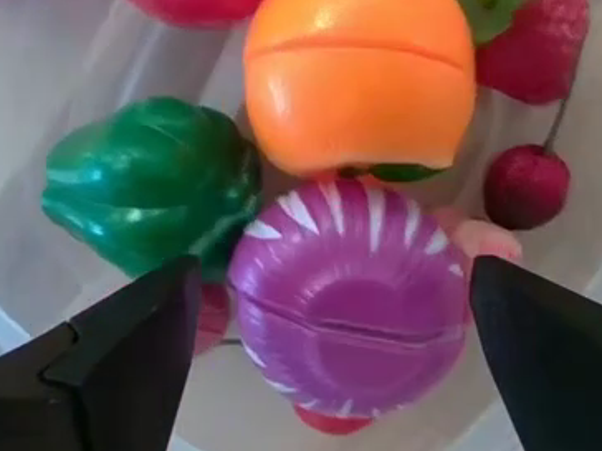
Were the green pepper located at (x=149, y=185) swapped with the purple striped toy, would the green pepper located at (x=149, y=185) move toward the right side of the frame? Answer in JSON. Answer: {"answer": "yes"}
The arm nudges the purple striped toy directly toward the green pepper located at (x=149, y=185). In which image direction does the purple striped toy move, right or left? Answer in JSON. Answer: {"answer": "left"}
Cropping steadily from the left border, which object starts losing pixels first: the orange located at (x=363, y=66) or the small cherry located at (x=526, y=185)? Answer in JSON. Answer: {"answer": "the orange"}
If the items were listed from top to bottom as they appear in the image, would the green pepper located at (x=149, y=185) come after the purple striped toy? Answer in JSON. Answer: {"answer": "no"}
Nudge the orange located at (x=363, y=66) a little rightward in the picture: are the small cherry located at (x=526, y=185) and the orange located at (x=363, y=66) then closer together or further apart? Answer in JSON. Answer: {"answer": "closer together"}
